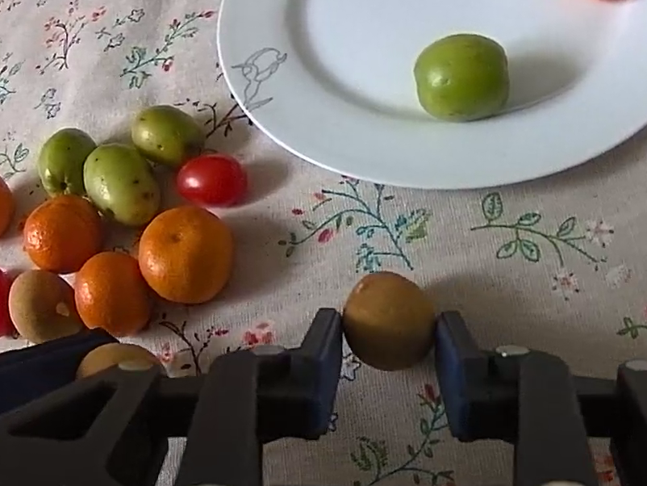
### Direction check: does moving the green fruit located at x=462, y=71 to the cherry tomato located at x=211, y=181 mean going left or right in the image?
left

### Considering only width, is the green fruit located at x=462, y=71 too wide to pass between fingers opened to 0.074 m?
no

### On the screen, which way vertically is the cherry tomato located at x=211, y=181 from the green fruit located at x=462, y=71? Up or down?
down

